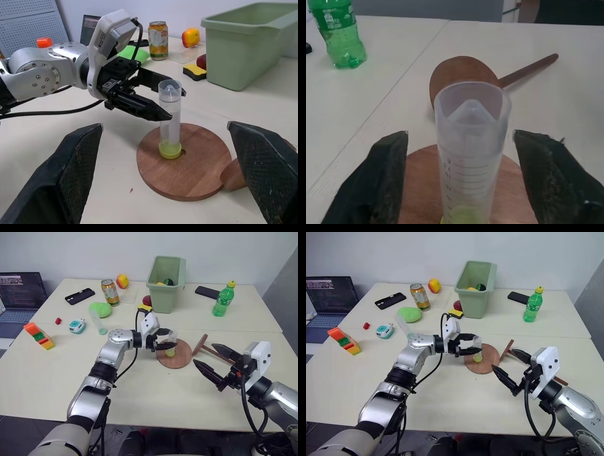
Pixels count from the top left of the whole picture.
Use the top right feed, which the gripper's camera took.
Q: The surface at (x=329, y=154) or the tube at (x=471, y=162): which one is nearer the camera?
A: The tube at (x=471, y=162), by the look of it.
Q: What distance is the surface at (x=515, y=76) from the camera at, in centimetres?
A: Estimated at 29.3 centimetres.
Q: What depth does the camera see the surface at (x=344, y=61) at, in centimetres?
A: Roughly 36.0 centimetres.
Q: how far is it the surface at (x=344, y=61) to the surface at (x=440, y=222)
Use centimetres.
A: Around 31.8 centimetres.
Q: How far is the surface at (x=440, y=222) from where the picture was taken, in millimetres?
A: Approximately 153 millimetres.
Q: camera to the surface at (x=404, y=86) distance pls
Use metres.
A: Approximately 0.321 metres.
